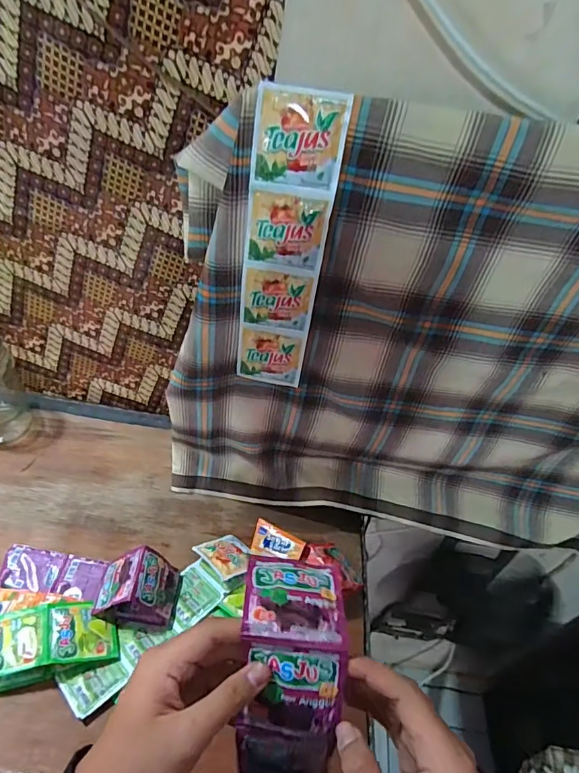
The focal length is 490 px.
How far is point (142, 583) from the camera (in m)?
0.571
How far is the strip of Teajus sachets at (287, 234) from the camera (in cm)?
47.0
